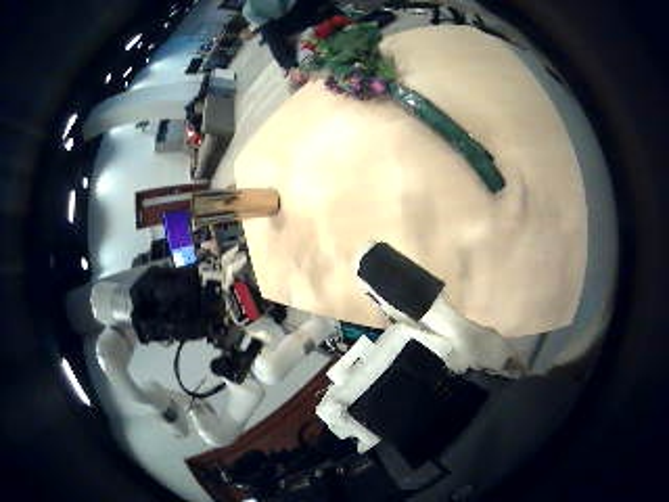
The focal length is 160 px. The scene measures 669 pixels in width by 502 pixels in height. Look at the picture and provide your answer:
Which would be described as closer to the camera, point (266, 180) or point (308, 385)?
point (266, 180)

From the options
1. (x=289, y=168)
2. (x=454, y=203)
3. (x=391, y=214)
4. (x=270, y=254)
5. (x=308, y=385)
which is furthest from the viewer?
(x=308, y=385)

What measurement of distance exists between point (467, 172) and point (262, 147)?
67.0 cm

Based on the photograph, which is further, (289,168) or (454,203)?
(289,168)

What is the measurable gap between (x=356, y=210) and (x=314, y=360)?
2048 millimetres

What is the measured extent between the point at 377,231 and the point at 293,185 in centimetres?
30.1

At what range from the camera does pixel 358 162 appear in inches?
13.18

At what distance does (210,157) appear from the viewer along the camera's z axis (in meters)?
2.34

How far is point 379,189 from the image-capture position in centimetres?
32.2

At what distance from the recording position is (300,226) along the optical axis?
49.6 centimetres

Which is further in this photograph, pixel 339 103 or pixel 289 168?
pixel 289 168

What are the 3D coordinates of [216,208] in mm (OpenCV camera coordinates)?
(-309, -106, 369)

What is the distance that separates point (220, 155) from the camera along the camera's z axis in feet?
8.10

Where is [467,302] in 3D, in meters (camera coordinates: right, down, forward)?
(0.282, 0.114, 0.249)

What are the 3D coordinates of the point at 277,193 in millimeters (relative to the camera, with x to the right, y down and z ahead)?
(-184, -186, 523)

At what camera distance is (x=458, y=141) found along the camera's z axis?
0.579 ft

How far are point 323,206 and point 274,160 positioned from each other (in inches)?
11.07

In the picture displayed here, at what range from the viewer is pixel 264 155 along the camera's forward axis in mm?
542

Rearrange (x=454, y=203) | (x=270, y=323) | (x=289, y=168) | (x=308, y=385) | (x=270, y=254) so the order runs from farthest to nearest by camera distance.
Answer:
(x=270, y=323) → (x=308, y=385) → (x=270, y=254) → (x=289, y=168) → (x=454, y=203)

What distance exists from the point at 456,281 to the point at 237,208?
578 mm

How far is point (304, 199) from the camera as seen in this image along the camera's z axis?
1.515 ft

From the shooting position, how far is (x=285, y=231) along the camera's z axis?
54.7 centimetres

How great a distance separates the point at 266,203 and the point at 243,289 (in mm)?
1500
